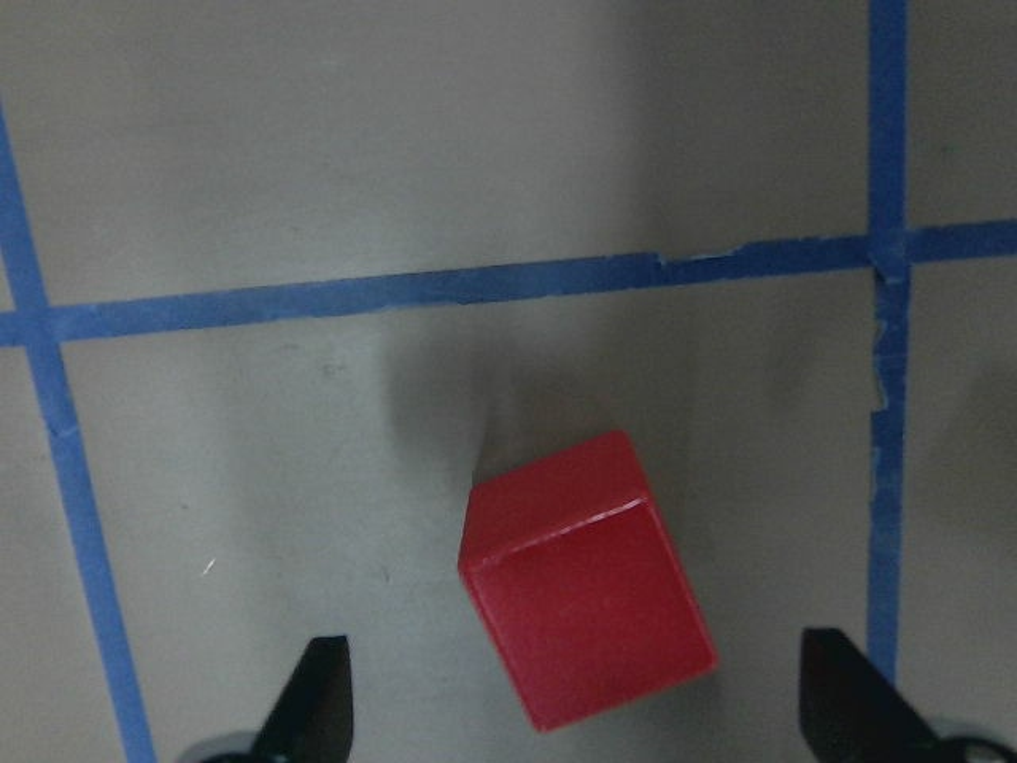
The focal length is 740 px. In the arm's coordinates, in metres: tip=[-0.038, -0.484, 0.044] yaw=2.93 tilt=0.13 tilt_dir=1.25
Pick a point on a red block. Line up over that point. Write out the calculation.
Red block: at (569, 571)
Where the gripper would land: (567, 624)
Gap right in the image ≈ 0.001 m
Gap up in the image ≈ 0.014 m
Image right, in the arm's axes = (cos(yaw), sin(yaw)) = (cos(2.93), sin(2.93)) = (-0.978, 0.210)
Image up, in the arm's axes = (-sin(yaw), cos(yaw)) = (-0.210, -0.978)
Move = gap right × image right + gap up × image up = 0.001 × (-0.978, 0.210) + 0.014 × (-0.210, -0.978) = (-0.004, -0.013) m
Target = tip + move = (-0.038, -0.484) + (-0.004, -0.013) = (-0.042, -0.497) m
Distance to move = √((-0.004)² + (-0.013)²) = 0.014 m
Lined up before the move (within 0.02 m)? 0.014 < 0.02, so yes
